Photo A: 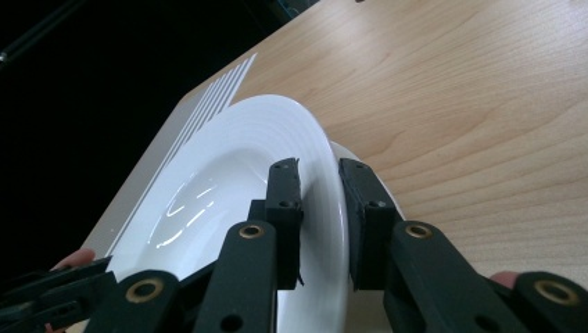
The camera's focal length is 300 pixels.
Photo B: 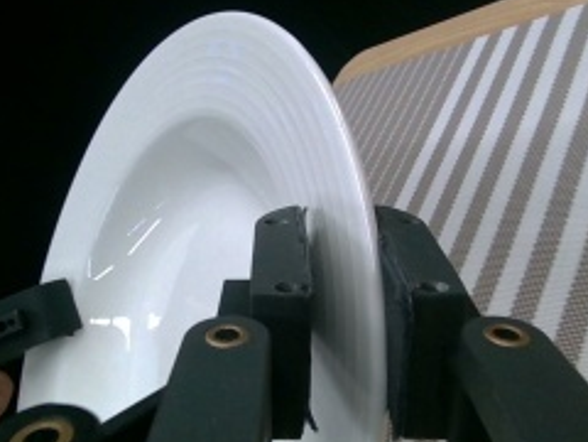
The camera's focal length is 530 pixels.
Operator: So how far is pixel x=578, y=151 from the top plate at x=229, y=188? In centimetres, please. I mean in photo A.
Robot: Around 17.9 cm, point to point.
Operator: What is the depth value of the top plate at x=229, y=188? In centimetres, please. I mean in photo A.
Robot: 20.2 cm, roughly.
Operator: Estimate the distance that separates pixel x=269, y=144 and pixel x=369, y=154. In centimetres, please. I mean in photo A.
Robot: About 7.2 cm, straight-line.
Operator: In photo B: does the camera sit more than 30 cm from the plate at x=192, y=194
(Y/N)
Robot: N
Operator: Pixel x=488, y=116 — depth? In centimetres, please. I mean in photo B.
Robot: Roughly 33.1 cm from the viewpoint.
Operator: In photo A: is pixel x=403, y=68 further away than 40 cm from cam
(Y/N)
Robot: N
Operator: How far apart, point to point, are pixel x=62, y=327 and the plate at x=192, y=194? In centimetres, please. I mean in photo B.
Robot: About 8.0 cm.
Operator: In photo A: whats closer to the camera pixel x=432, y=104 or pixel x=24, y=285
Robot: Pixel x=432, y=104, by the look of it.
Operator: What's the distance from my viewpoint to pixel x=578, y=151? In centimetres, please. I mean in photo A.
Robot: Looks like 12.2 cm.
